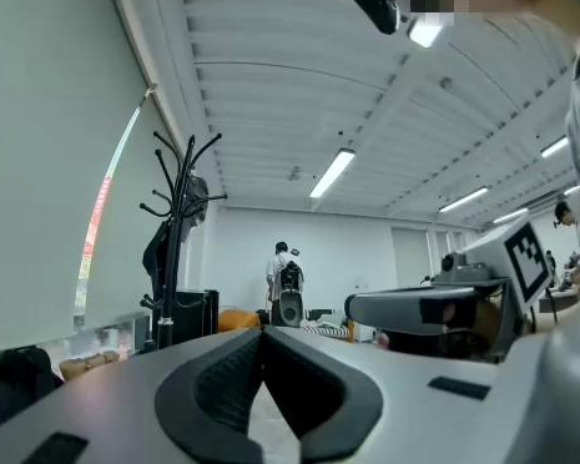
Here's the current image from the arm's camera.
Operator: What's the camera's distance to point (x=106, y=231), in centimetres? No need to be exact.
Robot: Roughly 82 centimetres.
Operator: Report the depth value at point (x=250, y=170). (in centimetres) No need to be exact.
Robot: Around 293 centimetres.
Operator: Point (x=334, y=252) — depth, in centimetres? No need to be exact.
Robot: It's 396 centimetres away.
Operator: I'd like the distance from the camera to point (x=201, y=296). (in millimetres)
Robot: It's 1100 millimetres away.
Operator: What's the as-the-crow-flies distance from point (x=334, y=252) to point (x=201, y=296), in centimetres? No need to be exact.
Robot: I get 323 centimetres.
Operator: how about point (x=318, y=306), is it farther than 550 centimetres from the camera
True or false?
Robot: false
